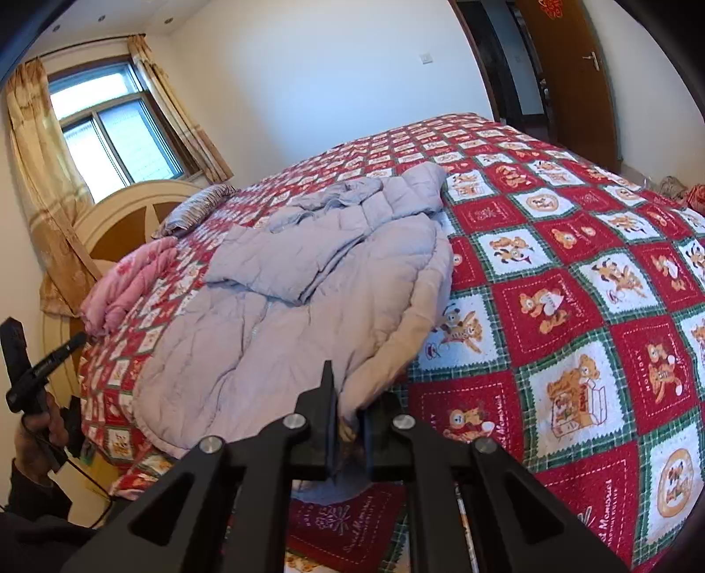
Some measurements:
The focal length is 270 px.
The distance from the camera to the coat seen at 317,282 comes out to 1.1 feet.
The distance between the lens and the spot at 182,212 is 4.4 feet.
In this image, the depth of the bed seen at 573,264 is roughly 0.7 feet.
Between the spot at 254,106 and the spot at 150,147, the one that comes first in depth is the spot at 150,147.
